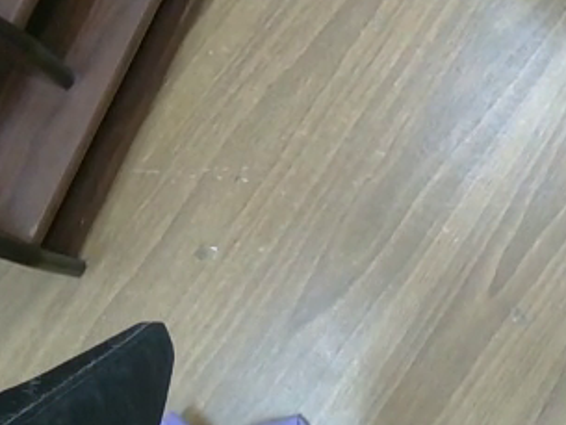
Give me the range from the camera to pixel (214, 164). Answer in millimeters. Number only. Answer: 370
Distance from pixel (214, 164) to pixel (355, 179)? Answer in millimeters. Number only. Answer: 70
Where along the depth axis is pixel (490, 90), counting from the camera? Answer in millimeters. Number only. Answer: 349
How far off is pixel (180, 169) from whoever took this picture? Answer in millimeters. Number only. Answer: 373
